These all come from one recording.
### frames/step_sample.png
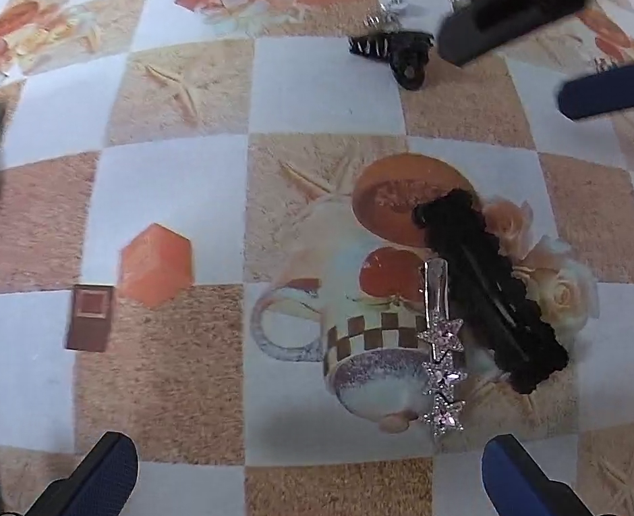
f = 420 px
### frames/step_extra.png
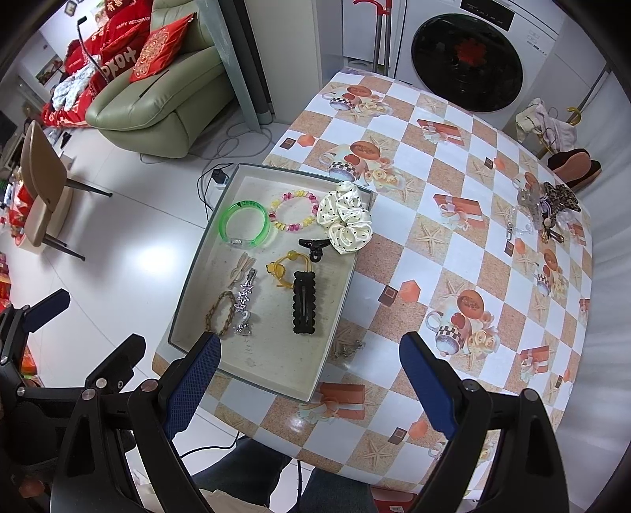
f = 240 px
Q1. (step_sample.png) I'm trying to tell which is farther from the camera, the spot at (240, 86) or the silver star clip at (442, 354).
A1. the spot at (240, 86)

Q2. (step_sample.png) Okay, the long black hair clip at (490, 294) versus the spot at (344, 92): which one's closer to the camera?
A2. the long black hair clip at (490, 294)

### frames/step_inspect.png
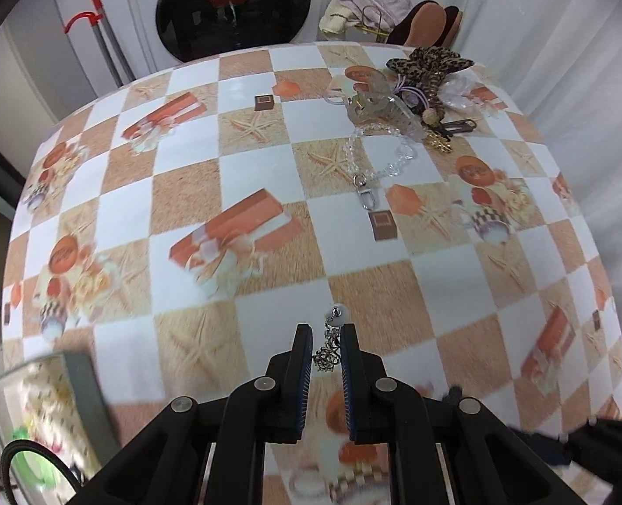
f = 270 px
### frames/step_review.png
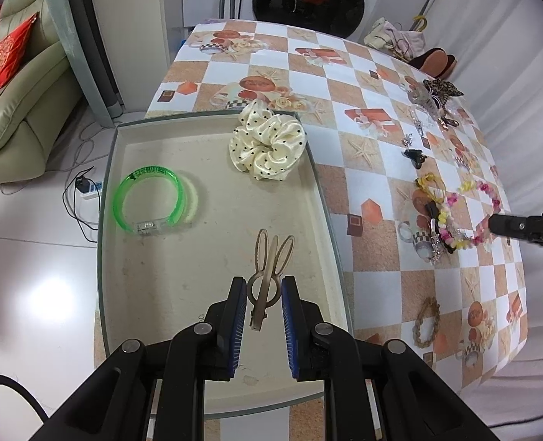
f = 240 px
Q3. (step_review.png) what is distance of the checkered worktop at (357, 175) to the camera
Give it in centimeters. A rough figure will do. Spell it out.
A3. twenty-eight centimetres

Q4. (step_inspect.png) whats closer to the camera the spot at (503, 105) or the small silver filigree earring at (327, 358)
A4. the small silver filigree earring at (327, 358)

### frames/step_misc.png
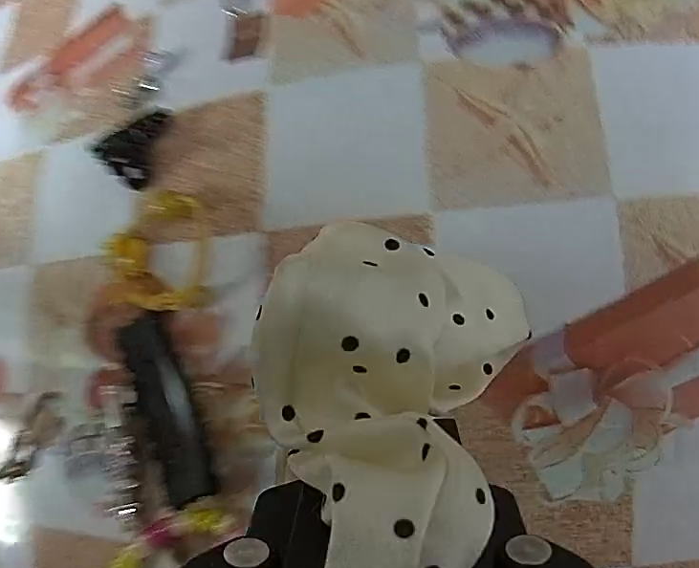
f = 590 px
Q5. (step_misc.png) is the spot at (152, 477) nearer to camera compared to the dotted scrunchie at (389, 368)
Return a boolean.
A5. false

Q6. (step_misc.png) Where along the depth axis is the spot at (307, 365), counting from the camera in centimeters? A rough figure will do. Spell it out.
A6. ten centimetres

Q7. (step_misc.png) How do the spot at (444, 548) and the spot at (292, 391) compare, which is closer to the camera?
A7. the spot at (444, 548)

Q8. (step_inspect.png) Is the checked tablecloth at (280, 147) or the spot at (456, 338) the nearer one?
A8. the spot at (456, 338)

